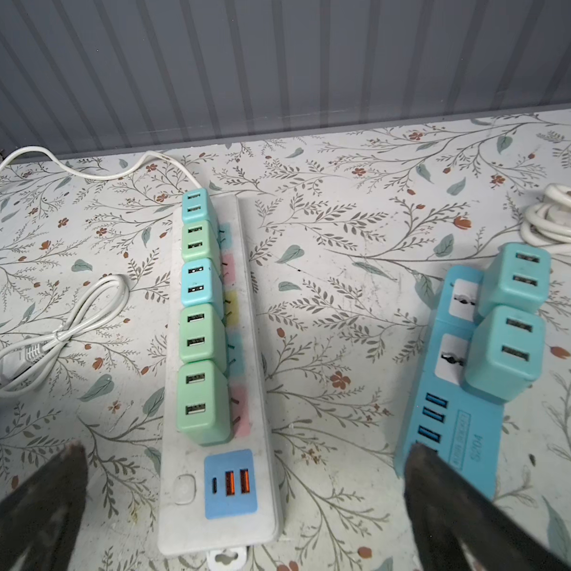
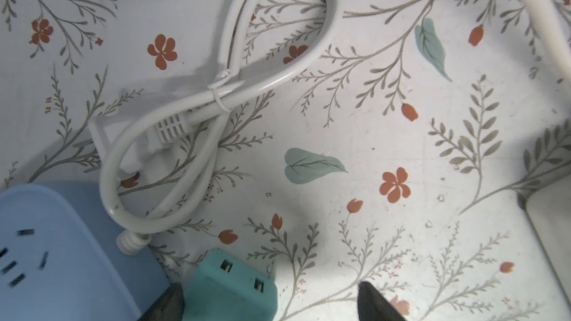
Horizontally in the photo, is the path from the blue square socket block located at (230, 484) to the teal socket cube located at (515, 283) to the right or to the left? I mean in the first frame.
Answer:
right
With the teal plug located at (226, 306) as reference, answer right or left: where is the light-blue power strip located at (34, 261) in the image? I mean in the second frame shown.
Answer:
left
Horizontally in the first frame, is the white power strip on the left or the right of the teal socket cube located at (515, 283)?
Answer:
left
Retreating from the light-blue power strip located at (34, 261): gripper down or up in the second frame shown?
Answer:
down
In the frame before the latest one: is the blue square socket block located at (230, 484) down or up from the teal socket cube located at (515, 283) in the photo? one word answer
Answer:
down
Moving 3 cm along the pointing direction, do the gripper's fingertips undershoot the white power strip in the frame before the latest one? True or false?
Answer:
true
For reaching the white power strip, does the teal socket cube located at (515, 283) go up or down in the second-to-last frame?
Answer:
down
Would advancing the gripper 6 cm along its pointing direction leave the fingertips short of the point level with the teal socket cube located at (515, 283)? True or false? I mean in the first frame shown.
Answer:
true
